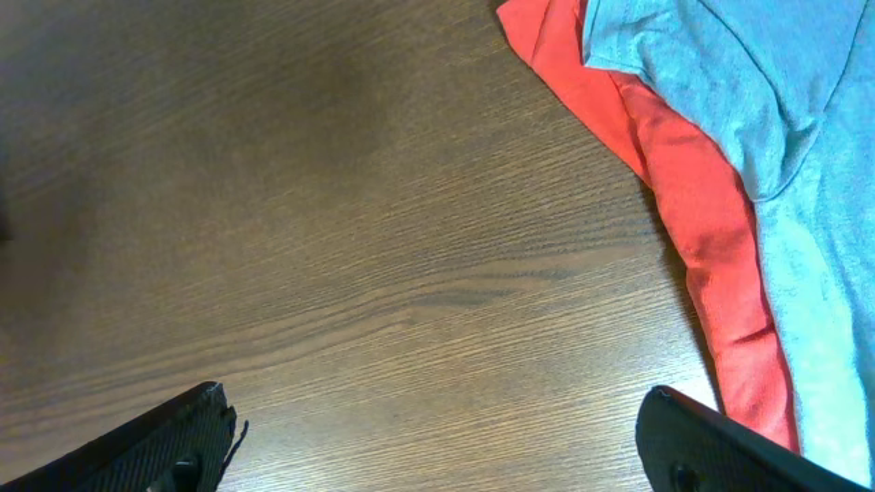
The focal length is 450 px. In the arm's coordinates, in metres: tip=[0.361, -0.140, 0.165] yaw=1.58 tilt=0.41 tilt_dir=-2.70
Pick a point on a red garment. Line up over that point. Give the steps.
Red garment: at (673, 156)
Going straight down, the gripper lands at: (487, 286)
Offset right in the picture: about 0.095 m
Offset up in the picture: about 0.072 m
Picture right, in the arm's axes = (cos(yaw), sin(yaw)) = (cos(1.58), sin(1.58)) = (-0.009, 1.000)
Picture up, in the arm's axes = (-sin(yaw), cos(yaw)) = (-1.000, -0.009)
Move = offset right * picture right + offset up * picture up = 0.095 * (-0.009, 1.000) + 0.072 * (-1.000, -0.009) = (-0.073, 0.094) m
Target = tip + move = (0.361, -0.140) + (-0.073, 0.094) = (0.288, -0.046) m
Length of the move = sqrt((-0.073)^2 + 0.094^2) = 0.119 m
Lined up to begin with (within 0.02 m)? 0.119 >= 0.02, so no
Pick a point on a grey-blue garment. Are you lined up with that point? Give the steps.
Grey-blue garment: at (758, 67)
Going straight down, the gripper lands at: (487, 286)
Offset right in the picture: about 0.128 m
Offset up in the picture: about 0.112 m
Picture right, in the arm's axes = (cos(yaw), sin(yaw)) = (cos(1.58), sin(1.58)) = (-0.009, 1.000)
Picture up, in the arm's axes = (-sin(yaw), cos(yaw)) = (-1.000, -0.009)
Move = offset right * picture right + offset up * picture up = 0.128 * (-0.009, 1.000) + 0.112 * (-1.000, -0.009) = (-0.113, 0.127) m
Target = tip + move = (0.361, -0.140) + (-0.113, 0.127) = (0.248, -0.013) m
Length of the move = sqrt((-0.113)^2 + 0.127^2) = 0.170 m
Lined up (within 0.02 m)? 0.170 >= 0.02, so no
